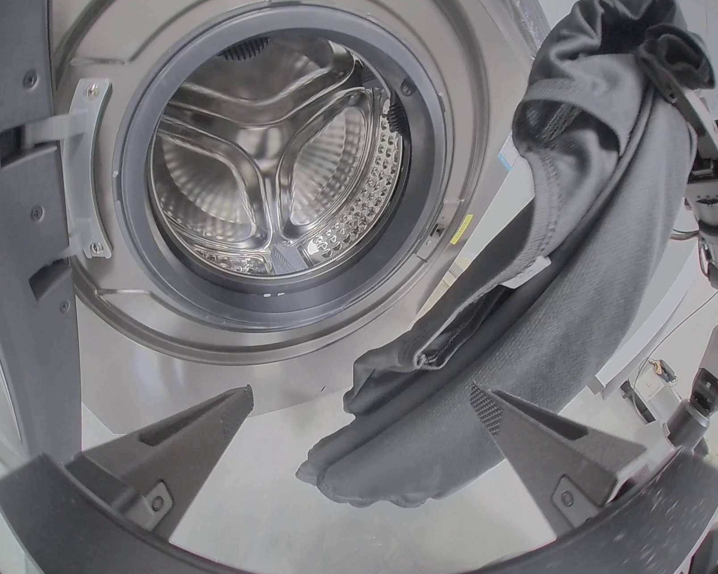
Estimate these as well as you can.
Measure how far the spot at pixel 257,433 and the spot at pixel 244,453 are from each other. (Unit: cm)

~4.9 centimetres

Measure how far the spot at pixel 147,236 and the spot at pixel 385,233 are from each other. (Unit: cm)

~28.5 centimetres

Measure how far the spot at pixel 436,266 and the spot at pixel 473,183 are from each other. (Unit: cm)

~14.7 centimetres

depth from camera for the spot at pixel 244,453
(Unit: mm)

~372 millimetres

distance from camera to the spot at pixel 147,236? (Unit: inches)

~5.5 inches

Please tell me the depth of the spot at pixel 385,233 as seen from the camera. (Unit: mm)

~333 millimetres

